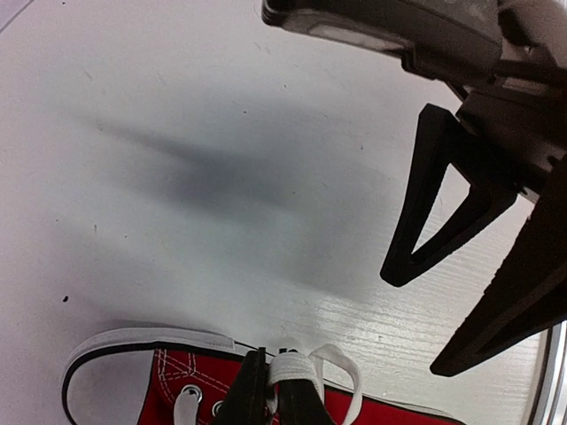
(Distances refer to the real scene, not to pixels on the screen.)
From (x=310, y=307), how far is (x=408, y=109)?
18.3cm

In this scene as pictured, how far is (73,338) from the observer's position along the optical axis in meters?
0.150

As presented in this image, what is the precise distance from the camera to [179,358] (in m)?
0.124

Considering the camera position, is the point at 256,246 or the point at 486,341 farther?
the point at 256,246

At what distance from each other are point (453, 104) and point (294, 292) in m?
0.228

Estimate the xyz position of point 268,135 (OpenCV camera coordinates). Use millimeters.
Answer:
(-5, -51, 211)

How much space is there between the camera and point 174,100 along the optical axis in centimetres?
21.5

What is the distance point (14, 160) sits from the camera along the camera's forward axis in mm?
186

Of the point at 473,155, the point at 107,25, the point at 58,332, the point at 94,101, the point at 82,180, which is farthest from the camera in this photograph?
the point at 107,25

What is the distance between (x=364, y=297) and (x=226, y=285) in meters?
0.086

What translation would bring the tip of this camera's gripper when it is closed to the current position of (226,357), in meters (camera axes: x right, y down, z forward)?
(-0.024, 0.021, 0.038)

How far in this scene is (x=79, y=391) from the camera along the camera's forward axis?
0.338 ft

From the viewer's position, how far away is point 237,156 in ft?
0.665

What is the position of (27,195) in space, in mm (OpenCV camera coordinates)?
(-191, -9, 178)

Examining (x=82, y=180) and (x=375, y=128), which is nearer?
(x=82, y=180)

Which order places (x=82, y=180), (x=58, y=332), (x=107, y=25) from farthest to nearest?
(x=107, y=25) > (x=82, y=180) > (x=58, y=332)

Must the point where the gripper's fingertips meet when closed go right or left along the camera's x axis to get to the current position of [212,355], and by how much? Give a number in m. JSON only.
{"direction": "left", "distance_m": 0.031}

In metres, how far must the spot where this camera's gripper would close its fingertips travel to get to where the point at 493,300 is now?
0.071

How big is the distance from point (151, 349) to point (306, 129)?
0.174m

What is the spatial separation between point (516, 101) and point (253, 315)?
16.4cm

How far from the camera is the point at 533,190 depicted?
0.096 metres

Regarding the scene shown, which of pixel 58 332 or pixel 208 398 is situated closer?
pixel 208 398

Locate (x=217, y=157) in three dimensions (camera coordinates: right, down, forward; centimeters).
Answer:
(-4.0, -3.4, 20.1)

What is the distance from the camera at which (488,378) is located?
16.2 cm

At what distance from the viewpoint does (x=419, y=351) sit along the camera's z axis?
0.168m

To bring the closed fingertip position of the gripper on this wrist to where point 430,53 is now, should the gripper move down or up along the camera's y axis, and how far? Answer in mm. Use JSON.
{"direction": "up", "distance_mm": 84}

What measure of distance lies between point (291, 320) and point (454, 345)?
0.348ft
